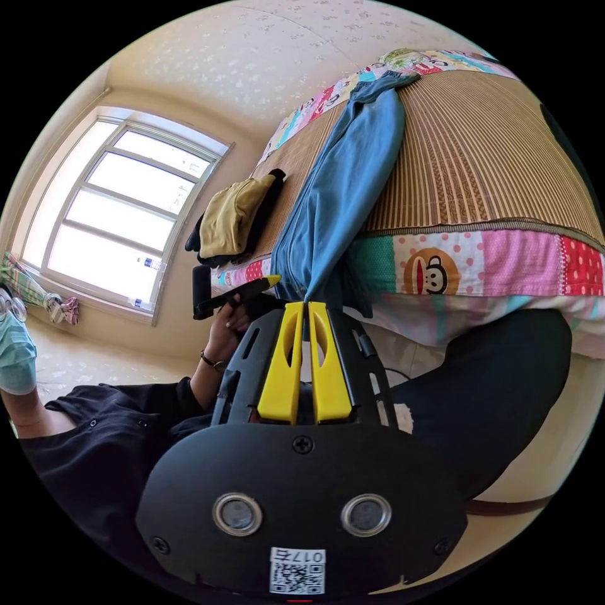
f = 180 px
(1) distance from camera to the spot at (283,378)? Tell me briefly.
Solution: Its depth is about 0.070 m.
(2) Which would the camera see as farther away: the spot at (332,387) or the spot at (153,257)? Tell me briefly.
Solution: The spot at (153,257) is farther.
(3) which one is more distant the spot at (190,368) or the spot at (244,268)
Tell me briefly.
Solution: The spot at (190,368) is deeper.
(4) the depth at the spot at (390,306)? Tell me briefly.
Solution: Around 0.264 m.
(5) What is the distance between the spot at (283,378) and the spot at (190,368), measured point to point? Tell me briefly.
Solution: approx 1.557 m
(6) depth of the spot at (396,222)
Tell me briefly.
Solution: Looks like 0.209 m.
